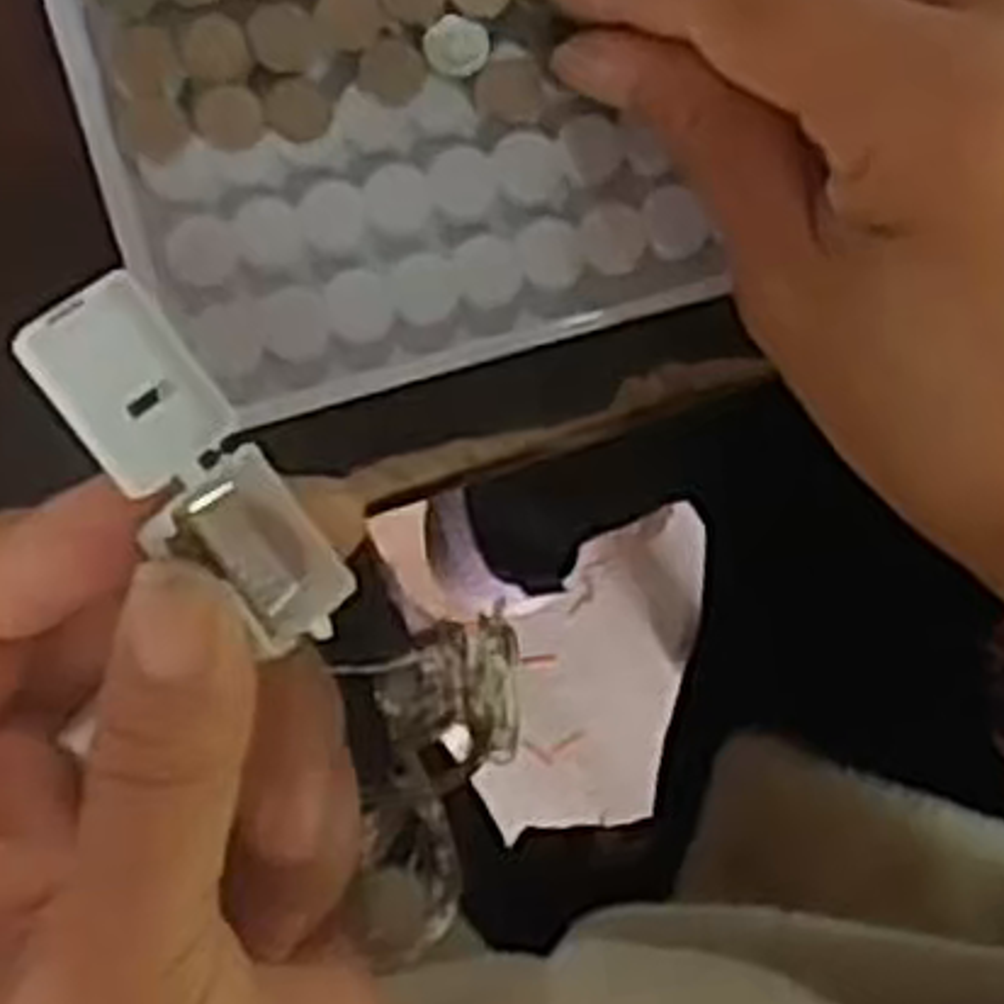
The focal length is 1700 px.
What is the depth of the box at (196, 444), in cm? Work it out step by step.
Edges: (64, 298), (313, 642)
Actual size ≈ 5.9 cm
Size in the image = √((313 - 64)² + (642 - 298)²) = 425 px
Distance from the camera = focal length · actual size / size in the image = 1700 · 5.9 / 425 = 23.6 cm
